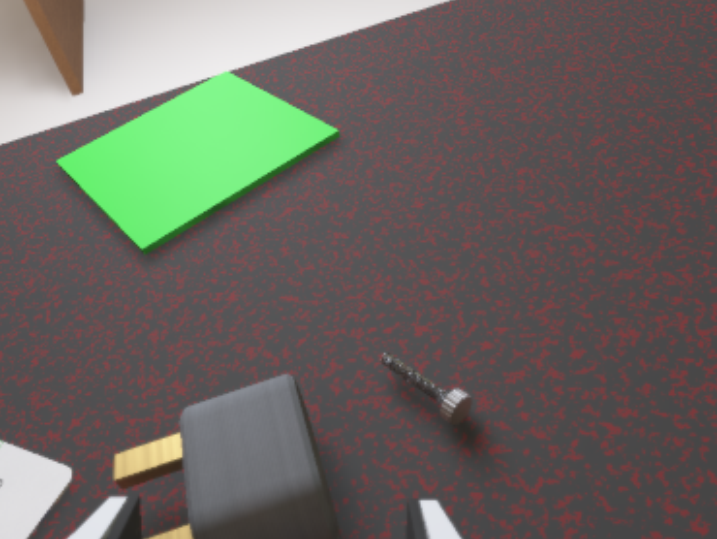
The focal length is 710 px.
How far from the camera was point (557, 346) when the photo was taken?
16.4 centimetres

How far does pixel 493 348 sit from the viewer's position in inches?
6.59

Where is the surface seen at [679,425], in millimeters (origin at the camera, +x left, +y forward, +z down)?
(-64, 145, 31)

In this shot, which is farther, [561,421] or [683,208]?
[683,208]

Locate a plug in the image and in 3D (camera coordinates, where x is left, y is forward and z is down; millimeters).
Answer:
[239, 483], at (22, 131, 40)

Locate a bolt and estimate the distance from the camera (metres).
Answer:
[448, 404], 0.150 metres

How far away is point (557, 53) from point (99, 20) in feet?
8.493

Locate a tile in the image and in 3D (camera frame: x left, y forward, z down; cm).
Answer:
(192,158), at (5.9, 24.9, -3.9)

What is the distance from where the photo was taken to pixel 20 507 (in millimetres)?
158

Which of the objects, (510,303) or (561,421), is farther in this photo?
(510,303)

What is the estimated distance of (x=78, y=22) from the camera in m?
2.403

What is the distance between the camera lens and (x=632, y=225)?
0.617 ft

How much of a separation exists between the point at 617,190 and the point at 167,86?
1.983 meters

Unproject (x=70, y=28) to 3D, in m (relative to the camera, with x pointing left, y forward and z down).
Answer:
(0.917, 2.228, -0.768)

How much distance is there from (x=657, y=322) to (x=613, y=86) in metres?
0.104

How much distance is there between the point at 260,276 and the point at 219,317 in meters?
0.017

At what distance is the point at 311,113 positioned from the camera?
0.261 m

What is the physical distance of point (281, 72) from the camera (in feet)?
0.949

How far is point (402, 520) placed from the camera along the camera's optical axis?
0.461 ft
